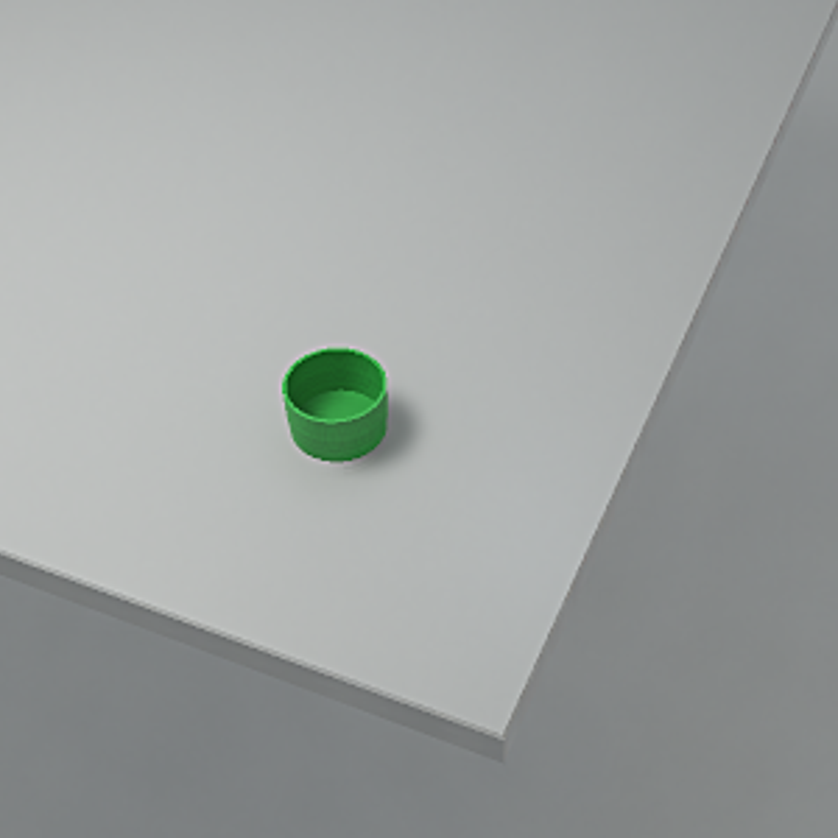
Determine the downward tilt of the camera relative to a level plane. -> 47 deg
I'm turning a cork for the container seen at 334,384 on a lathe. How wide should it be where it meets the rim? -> 6.2 centimetres
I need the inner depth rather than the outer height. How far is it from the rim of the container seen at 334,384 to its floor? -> 3.6 centimetres
